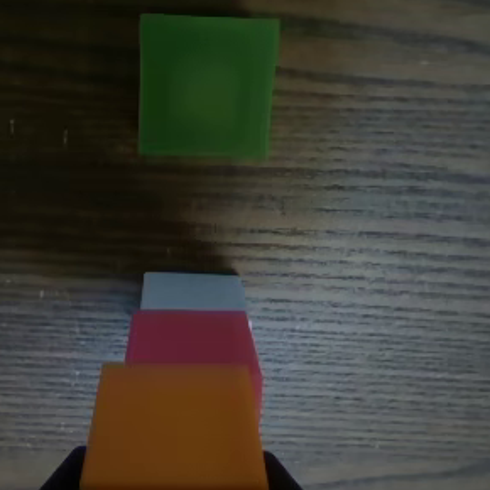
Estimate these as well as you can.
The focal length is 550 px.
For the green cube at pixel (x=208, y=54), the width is 1.0 in.
